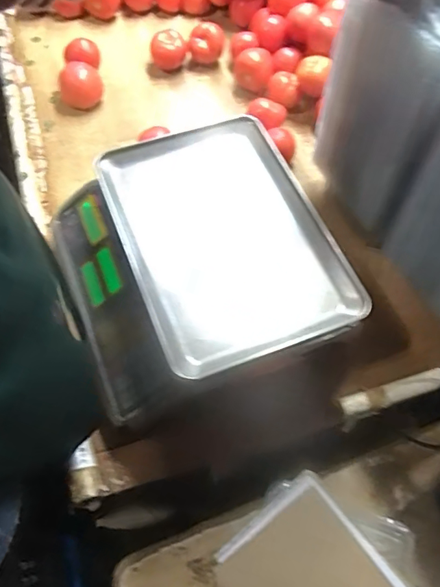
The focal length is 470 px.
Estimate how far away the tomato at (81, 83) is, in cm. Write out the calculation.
Endpoints: (80, 61), (80, 110)
True span ≈ 8.7 cm
Span in the image = 110 - 61 = 49 px
Depth = focal length * true span / span in the image = 470 * 8.7 / 49 = 83.4 cm
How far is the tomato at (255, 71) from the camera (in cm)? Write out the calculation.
Endpoints: (256, 47), (256, 94)
True span ≈ 8.6 cm
Span in the image = 94 - 47 = 47 px
Depth = focal length * true span / span in the image = 470 * 8.6 / 47 = 86.0 cm
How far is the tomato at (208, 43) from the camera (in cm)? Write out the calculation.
Endpoints: (206, 21), (206, 66)
True span ≈ 8.5 cm
Span in the image = 66 - 21 = 45 px
Depth = focal length * true span / span in the image = 470 * 8.5 / 45 = 88.8 cm
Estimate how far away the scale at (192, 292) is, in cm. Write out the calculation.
Endpoints: (104, 409), (365, 289)
True span ≈ 37.4 cm
Span in the image = sqrt((365 - 104)^2 + (409 - 289)^2) = 287 px
Depth = focal length * true span / span in the image = 470 * 37.4 / 287 = 61.2 cm
